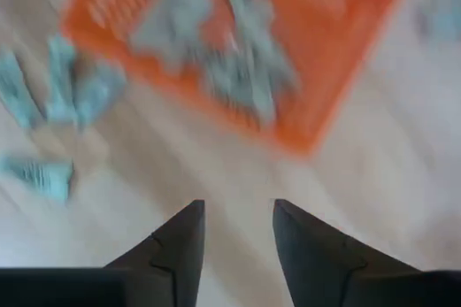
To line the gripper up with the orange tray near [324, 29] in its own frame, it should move 6.6 centimeters to the right and 7.1 centimeters up.
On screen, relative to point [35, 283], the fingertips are higher.
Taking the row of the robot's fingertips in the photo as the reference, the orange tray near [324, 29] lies above it.
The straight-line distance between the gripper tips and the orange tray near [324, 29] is 15.5 centimeters.
